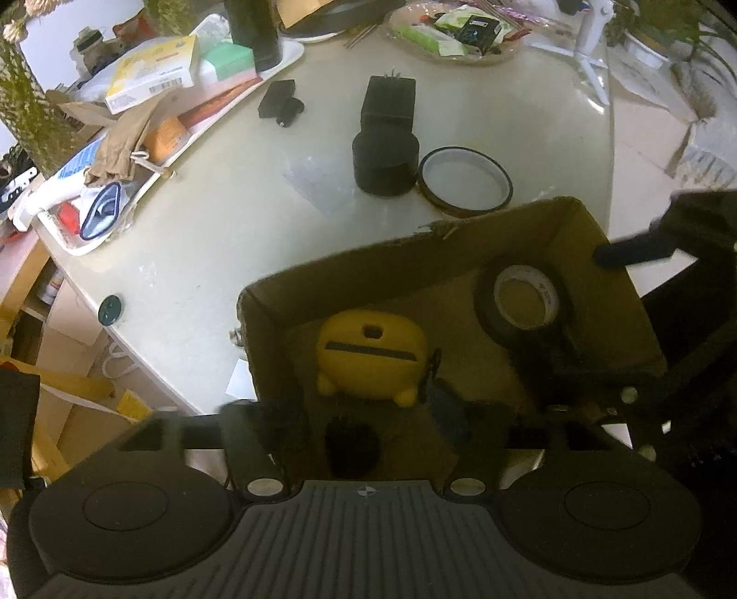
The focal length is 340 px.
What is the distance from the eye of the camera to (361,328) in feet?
0.662

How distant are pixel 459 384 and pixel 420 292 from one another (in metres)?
0.073

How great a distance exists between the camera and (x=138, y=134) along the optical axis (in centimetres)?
24.7

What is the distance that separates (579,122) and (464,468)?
0.491 m

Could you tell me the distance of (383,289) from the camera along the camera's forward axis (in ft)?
0.771

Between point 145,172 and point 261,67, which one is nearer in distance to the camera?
point 145,172

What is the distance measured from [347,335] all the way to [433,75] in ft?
1.271

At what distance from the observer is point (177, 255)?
0.924 ft

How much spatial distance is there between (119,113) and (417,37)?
0.412 meters

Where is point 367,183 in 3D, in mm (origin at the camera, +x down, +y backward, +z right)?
(-107, -283, 2)

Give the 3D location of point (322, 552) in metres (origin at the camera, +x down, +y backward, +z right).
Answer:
(0.039, -0.044, -0.007)

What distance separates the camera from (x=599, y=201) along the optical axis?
30.1 cm

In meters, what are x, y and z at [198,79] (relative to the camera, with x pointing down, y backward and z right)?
(-0.276, -0.311, -0.202)

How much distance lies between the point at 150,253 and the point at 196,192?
0.079 meters

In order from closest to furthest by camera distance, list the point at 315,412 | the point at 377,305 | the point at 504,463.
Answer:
the point at 504,463
the point at 315,412
the point at 377,305

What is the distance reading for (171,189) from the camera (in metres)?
0.314

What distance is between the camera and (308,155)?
0.320 meters

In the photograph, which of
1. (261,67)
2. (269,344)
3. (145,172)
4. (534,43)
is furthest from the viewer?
(534,43)

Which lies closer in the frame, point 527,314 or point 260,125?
point 527,314

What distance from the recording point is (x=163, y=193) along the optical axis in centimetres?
31.2

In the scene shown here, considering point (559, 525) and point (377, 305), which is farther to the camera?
point (377, 305)

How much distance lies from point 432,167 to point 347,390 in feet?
0.753

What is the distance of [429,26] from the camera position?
39.3cm
